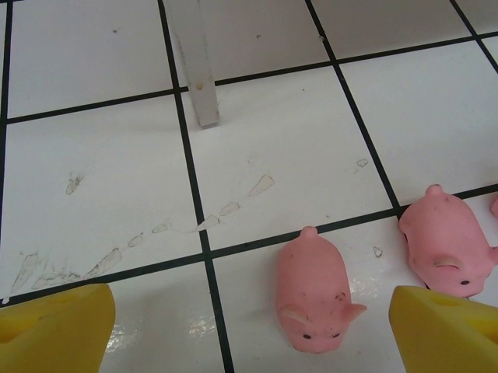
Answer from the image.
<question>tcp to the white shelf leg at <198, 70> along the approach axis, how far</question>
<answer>Depth-wise, along the approach, the white shelf leg at <198, 70> lies in front of the fingers by 0.072 meters.</answer>
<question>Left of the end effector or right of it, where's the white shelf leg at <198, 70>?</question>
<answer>Relative to my fingers, the white shelf leg at <198, 70> is on my left.</answer>
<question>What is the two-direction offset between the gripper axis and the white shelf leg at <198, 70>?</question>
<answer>In the end effector's frame, pointing the fingers straight at the white shelf leg at <198, 70> calls for a shift of 0.023 meters to the left and 0.059 meters up.</answer>
